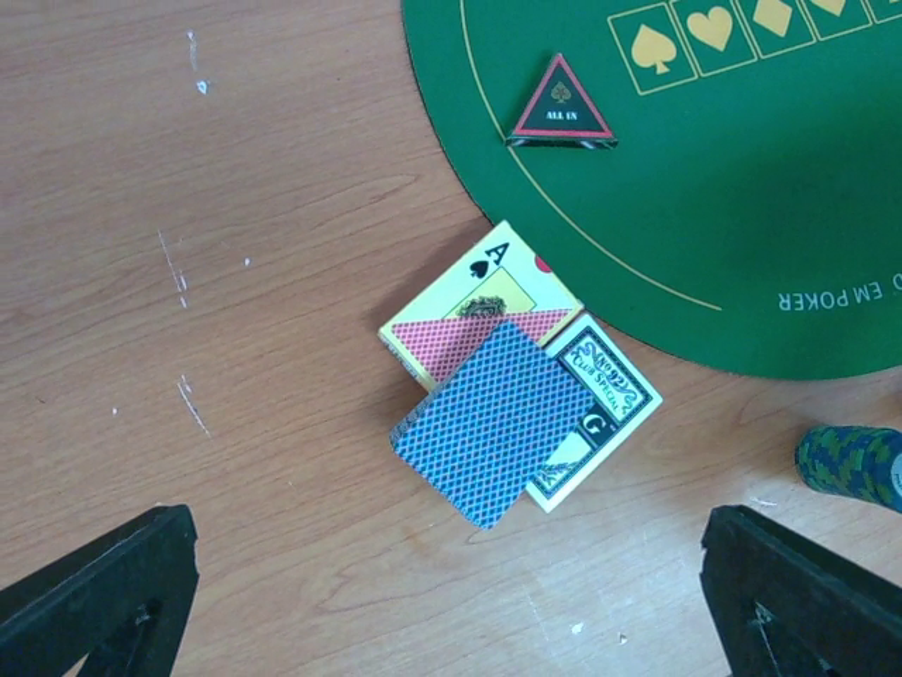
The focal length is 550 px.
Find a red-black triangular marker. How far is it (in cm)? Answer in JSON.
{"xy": [561, 116], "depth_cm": 32.2}
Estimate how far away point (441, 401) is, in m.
0.267
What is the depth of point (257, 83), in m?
0.317
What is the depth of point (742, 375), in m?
0.327
